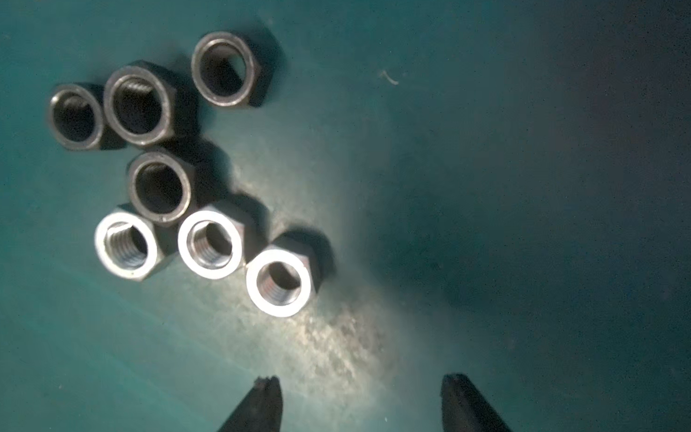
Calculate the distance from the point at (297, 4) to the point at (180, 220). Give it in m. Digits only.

0.079

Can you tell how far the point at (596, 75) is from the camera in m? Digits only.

0.099

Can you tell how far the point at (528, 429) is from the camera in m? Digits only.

0.119

